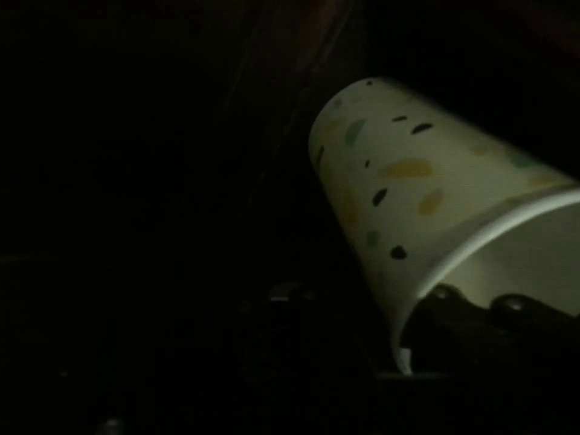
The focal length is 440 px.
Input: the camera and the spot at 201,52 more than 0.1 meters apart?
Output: Yes
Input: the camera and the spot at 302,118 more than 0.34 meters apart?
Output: No
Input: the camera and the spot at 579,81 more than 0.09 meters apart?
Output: Yes
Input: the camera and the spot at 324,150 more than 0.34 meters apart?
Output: No
